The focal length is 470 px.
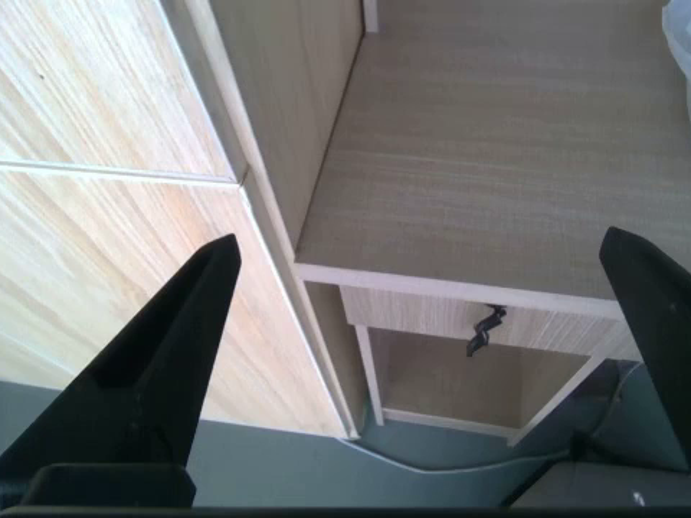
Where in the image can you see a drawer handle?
(487,330)

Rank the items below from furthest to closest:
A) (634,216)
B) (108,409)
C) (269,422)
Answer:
(269,422), (634,216), (108,409)

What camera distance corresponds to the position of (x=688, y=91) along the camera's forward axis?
1.448ft

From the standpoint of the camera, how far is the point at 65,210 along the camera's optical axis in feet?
1.17

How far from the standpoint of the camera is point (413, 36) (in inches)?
21.58

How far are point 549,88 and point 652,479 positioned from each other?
81.8cm

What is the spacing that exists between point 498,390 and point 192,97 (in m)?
0.82

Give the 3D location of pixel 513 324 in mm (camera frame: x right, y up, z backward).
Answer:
(160, -63, -439)

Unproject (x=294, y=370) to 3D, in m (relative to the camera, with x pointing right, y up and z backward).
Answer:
(-0.063, -0.141, -0.593)

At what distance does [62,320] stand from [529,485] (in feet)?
2.78

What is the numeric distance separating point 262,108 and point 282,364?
359 mm

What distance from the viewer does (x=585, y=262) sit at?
1.209 ft

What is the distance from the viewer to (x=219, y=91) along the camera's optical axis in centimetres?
25.5

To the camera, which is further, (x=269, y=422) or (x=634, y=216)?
(x=269, y=422)

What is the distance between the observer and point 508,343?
18.89 inches

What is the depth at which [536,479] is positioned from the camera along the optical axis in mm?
897

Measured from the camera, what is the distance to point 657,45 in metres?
0.51

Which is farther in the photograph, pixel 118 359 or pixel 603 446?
pixel 603 446
